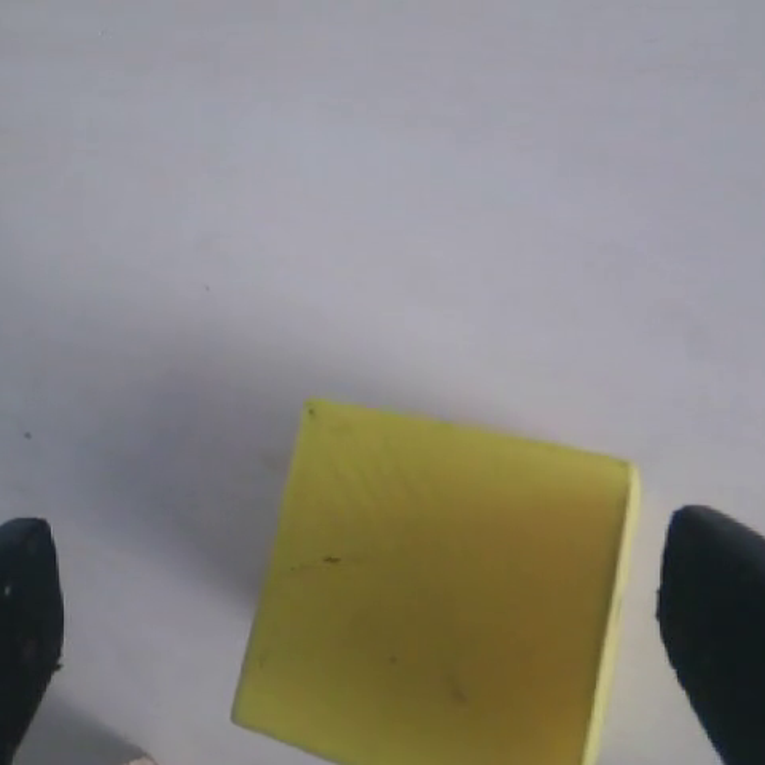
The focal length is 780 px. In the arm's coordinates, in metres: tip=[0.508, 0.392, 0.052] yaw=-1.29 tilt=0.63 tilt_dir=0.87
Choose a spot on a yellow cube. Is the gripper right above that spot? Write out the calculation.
Yellow cube: at (437, 622)
Where the gripper would land: (395, 560)
Offset right in the picture: about 0.007 m
Offset up in the picture: about -0.010 m
Picture right, in the arm's axes = (cos(yaw), sin(yaw)) = (cos(-1.29), sin(-1.29)) = (0.277, -0.961)
Picture up, in the arm's axes = (-sin(yaw), cos(yaw)) = (0.961, 0.277)
Move = offset right * picture right + offset up * picture up = 0.007 * (0.277, -0.961) + (-0.010) * (0.961, 0.277) = (-0.008, -0.009) m
Target = tip + move = (0.508, 0.392) + (-0.008, -0.009) = (0.500, 0.383) m
Length of the move = sqrt((-0.008)^2 + (-0.009)^2) = 0.012 m
Lined up (within 0.02 m)? 0.012 < 0.02, so yes
